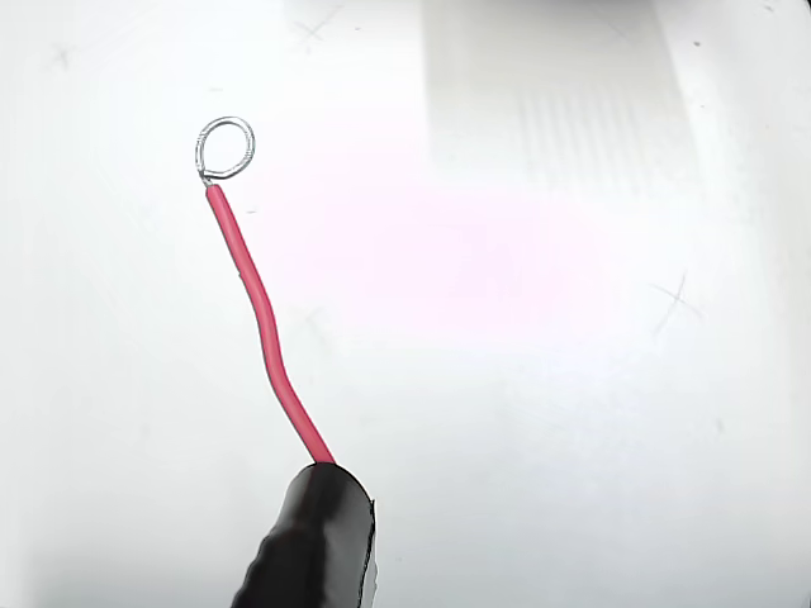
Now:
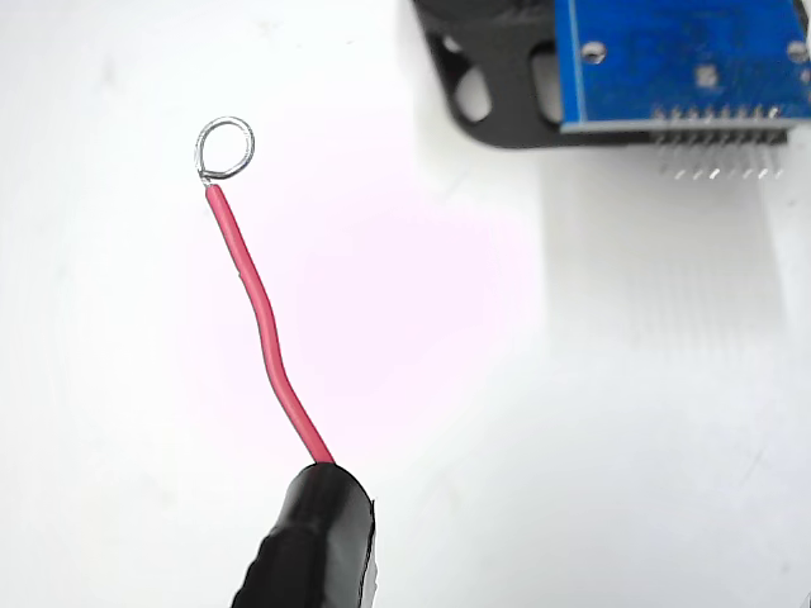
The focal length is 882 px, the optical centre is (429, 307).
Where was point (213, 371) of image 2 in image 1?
[69, 204]
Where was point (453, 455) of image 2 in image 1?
[339, 278]
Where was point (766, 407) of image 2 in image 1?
[692, 232]
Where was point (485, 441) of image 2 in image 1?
[377, 262]
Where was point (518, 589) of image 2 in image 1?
[424, 431]
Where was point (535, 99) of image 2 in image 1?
out of view
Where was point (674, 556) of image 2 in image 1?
[605, 391]
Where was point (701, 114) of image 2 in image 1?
out of view
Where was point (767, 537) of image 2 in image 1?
[708, 372]
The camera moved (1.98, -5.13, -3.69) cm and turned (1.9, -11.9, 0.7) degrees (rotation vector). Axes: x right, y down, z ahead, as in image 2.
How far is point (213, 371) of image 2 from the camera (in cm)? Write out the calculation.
Match in image 1: (69, 204)
Lens distortion: too large to triangulate
Depth: about 34.0 cm
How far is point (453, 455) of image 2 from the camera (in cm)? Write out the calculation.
Match in image 1: (339, 278)
Lens distortion: small
Without the rotation = (339, 278) rotated by (-1.9, 11.9, -0.7) degrees = (523, 307)
Parallax in y = 307 - 455 = -148 px
Pixels from centre = 307 - 307 = 0 px
Depth = (focal length * move down - pixels from centre * move ahead) / parallax = (882 * (-5.13) - 0 * (-3.69)) / (-148) = (-4524.66 - 0) / (-148) = -4524.66 / (-148) = 30.6 cm
